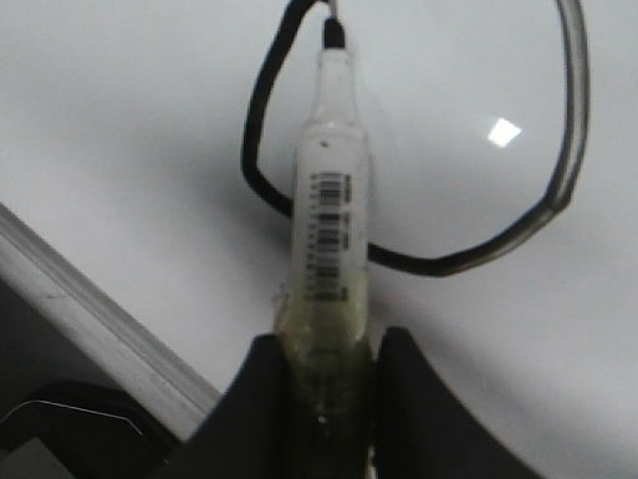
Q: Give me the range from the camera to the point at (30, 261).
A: 17.7 cm
